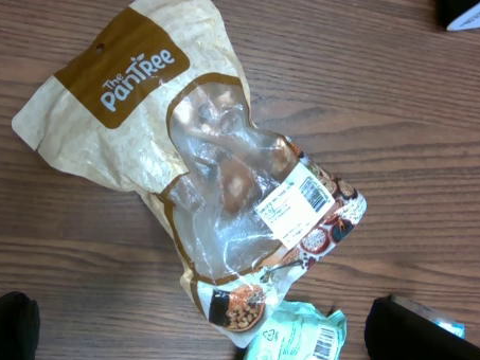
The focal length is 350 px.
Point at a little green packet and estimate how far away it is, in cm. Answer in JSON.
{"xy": [296, 345], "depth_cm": 25.8}
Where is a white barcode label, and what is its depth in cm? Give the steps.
Location: (294, 208)
Opposite edges: (271, 230), (319, 181)
Size in the image = √((319 − 271)² + (230 − 181)²) = 69 px
True size ≈ 4.8 cm
Depth = focal length × true size ÷ size in the image = 350 × 4.8 ÷ 69 = 24.3 cm
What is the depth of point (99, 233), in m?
0.25
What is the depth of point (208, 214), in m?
0.22
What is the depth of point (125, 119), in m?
0.20
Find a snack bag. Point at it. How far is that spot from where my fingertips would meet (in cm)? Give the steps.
Where the fingertips would meet: at (195, 313), depth ≈ 9.5 cm
Snack bag: at (132, 121), depth ≈ 19.9 cm
Forward = object depth − fingertip depth = 19.9 − 9.5 = 10.4 cm
Right of the fingertips ≈ -3.7 cm
Down from the fingertips ≈ -7.4 cm
Distance = √(forward² + right² + down²) = √(10.4² + (-3.7)² + (-7.4)²) = 13.3 cm
